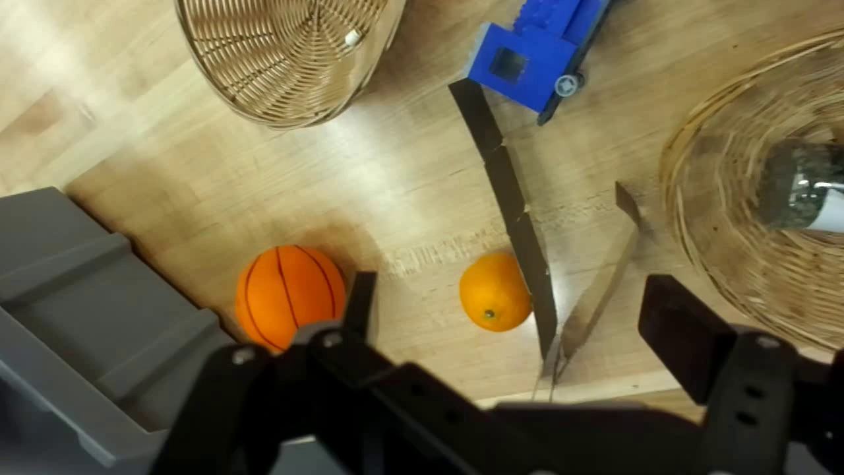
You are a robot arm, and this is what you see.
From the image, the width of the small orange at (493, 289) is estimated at 4.6 cm.
